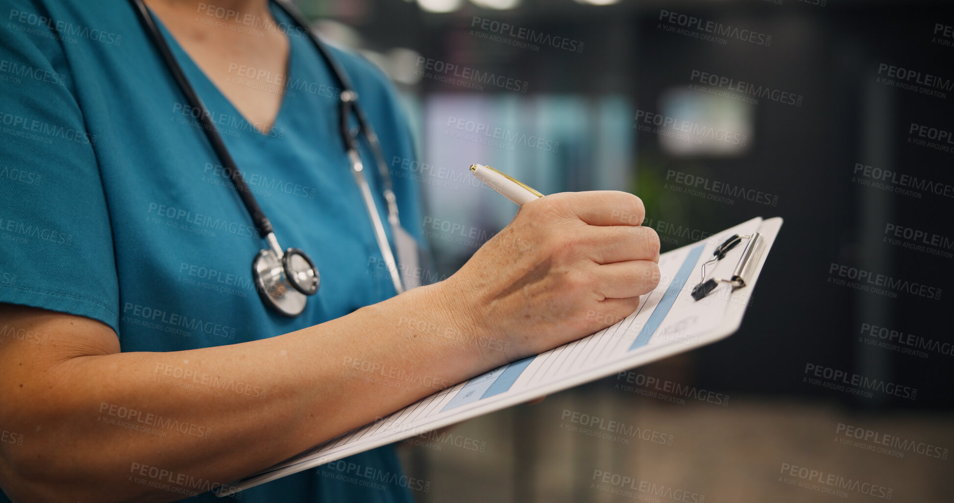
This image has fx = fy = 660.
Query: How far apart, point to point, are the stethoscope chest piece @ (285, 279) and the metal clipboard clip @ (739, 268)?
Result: Roughly 283 millimeters.
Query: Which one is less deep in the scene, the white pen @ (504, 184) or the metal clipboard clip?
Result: It's the metal clipboard clip.
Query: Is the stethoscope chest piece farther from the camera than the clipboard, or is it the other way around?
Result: My answer is the stethoscope chest piece.
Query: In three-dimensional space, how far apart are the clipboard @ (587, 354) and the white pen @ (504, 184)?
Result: They're about 138 millimeters apart.
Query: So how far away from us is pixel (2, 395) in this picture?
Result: Looks like 323 millimeters.
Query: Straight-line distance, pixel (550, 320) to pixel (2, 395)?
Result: 286 millimeters
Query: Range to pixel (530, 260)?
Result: Roughly 389 millimeters from the viewpoint.
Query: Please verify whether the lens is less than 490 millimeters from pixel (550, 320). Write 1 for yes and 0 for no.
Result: 1
